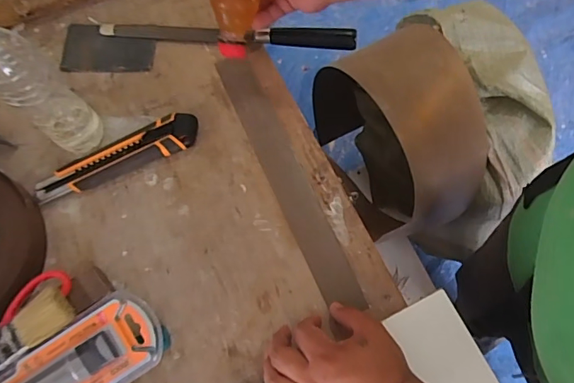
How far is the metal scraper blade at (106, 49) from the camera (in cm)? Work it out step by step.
Edge pixels: (63, 47), (156, 49)
True size parallel to the image plane ≈ 11.9 cm
Size in the image = √((156 − 63)² + (49 − 47)²) = 93 px
Focal length ≈ 450 px
Distance = focal length × true size / size in the image = 450 × 11.9 / 93 = 57.6 cm
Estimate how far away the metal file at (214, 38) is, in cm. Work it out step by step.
Edge pixels: (97, 30), (356, 40)
True size parallel to the image plane ≈ 33.0 cm
Size in the image = √((356 − 97)² + (40 − 30)²) = 259 px
Distance = focal length × true size / size in the image = 450 × 33.0 / 259 = 57.3 cm
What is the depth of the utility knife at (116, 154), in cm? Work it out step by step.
Edge pixels: (34, 192), (198, 123)
True size parallel to the image plane ≈ 20.6 cm
Size in the image = √((198 − 34)² + (192 − 123)²) = 178 px
Distance = focal length × true size / size in the image = 450 × 20.6 / 178 = 52.1 cm
